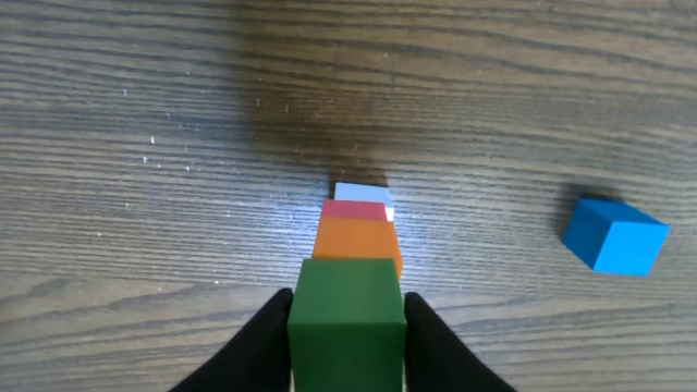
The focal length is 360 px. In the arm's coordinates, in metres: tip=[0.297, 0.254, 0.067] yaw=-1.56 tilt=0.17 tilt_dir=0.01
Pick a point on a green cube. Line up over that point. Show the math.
Green cube: at (346, 303)
Going straight down, the gripper lands at: (348, 309)
Error right in the image ≈ -0.001 m
Error up in the image ≈ 0.010 m
Image right, in the arm's axes = (cos(yaw), sin(yaw)) = (cos(-1.56), sin(-1.56)) = (0.011, -1.000)
Image up, in the arm's axes = (-sin(yaw), cos(yaw)) = (1.000, 0.011)
Move = error right × image right + error up × image up = -0.001 × (0.011, -1.000) + 0.010 × (1.000, 0.011) = (0.010, 0.001) m
Target = tip + move = (0.297, 0.254) + (0.010, 0.001) = (0.307, 0.255) m
Length of the move = √(0.010² + 0.001²) = 0.010 m
Lined up before moving (within 0.02 m)? 0.010 < 0.02, so yes
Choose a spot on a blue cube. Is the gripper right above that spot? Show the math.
Blue cube: at (613, 232)
Going straight down, the gripper lands at: (348, 309)
Error right in the image ≈ 0.115 m
Error up in the image ≈ 0.000 m
Image right, in the arm's axes = (cos(yaw), sin(yaw)) = (cos(-1.56), sin(-1.56)) = (0.011, -1.000)
Image up, in the arm's axes = (-sin(yaw), cos(yaw)) = (1.000, 0.011)
Move = error right × image right + error up × image up = 0.115 × (0.011, -1.000) + 0.000 × (1.000, 0.011) = (0.001, -0.115) m
Target = tip + move = (0.297, 0.254) + (0.001, -0.115) = (0.298, 0.139) m
Length of the move = √(0.001² + (-0.115)²) = 0.115 m
Lined up (within 0.02 m)? 0.115 ≥ 0.02, so no
